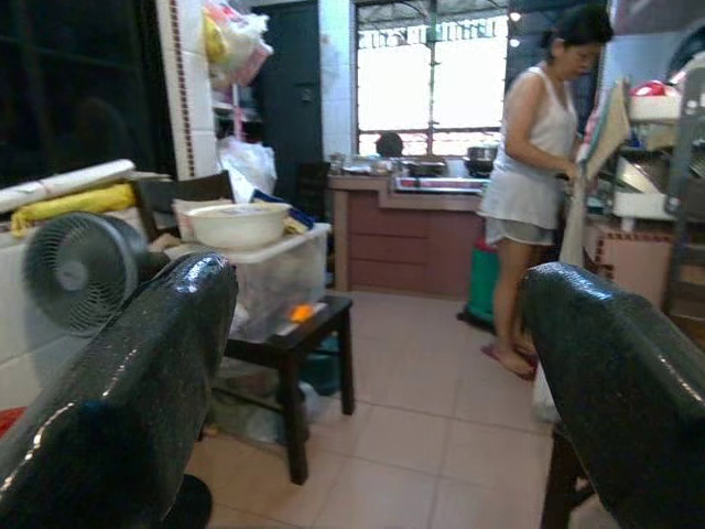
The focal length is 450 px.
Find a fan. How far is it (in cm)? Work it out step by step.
Position in the image: (86, 259)
Edges: (40, 308), (126, 223)
Size in the image = sqrt((126 - 40)**2 + (308 - 223)**2) = 121 px
True size ~ 24.7 cm
Depth = focal length * true size / size in the image = 450 * 24.7 / 121 = 91.9 cm
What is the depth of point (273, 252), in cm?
109.0
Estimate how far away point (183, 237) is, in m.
1.185
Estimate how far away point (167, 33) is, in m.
1.250
